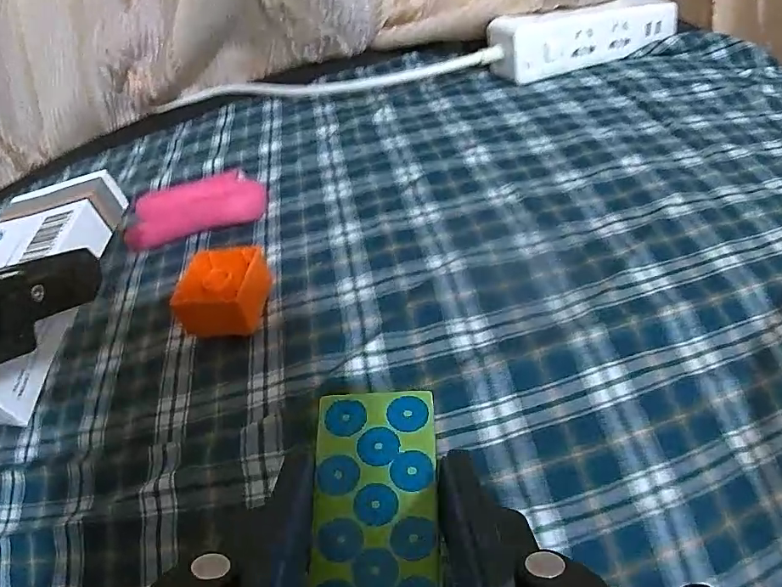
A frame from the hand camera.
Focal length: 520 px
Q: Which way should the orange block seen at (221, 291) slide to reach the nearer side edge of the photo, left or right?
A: Left
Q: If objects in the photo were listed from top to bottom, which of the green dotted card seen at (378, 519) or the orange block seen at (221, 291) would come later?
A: The green dotted card
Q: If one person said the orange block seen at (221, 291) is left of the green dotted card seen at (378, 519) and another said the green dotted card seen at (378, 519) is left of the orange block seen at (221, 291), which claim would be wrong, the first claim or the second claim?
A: The second claim
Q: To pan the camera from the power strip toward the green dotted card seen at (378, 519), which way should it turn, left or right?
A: Left
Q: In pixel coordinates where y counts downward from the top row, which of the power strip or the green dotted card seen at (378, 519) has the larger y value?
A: The green dotted card
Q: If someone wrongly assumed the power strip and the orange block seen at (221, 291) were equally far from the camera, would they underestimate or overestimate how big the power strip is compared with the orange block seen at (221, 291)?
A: Underestimate
